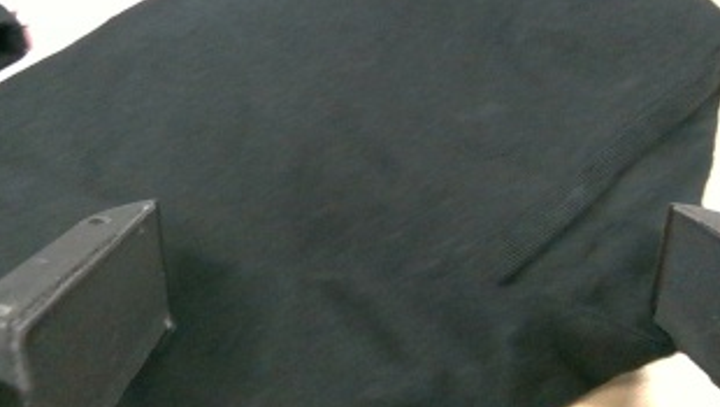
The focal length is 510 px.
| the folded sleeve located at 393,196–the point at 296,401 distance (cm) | 5.0 |
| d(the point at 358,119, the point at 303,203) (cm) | 2.7 |
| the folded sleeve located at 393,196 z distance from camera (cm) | 11.5 |
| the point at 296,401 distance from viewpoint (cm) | 8.1 |
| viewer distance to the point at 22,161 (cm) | 11.7 |
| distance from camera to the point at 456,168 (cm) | 11.8 |
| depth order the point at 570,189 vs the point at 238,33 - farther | point at 238,33 |
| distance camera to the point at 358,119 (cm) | 12.5 |
